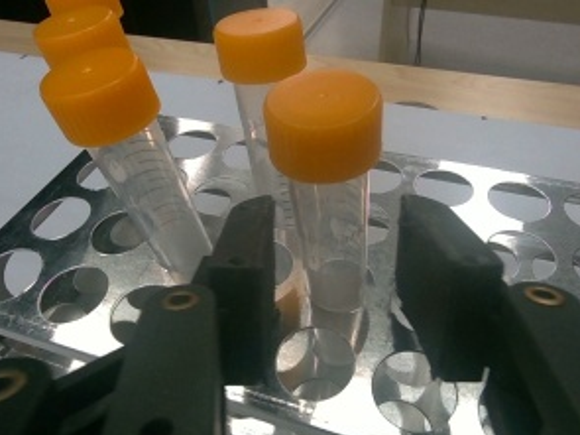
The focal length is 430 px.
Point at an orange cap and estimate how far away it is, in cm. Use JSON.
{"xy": [258, 34], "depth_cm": 9.5}
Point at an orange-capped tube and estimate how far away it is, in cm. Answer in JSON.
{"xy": [79, 30], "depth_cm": 10.2}
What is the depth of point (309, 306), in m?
0.11
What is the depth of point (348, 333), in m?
0.11
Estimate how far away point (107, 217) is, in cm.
13.8
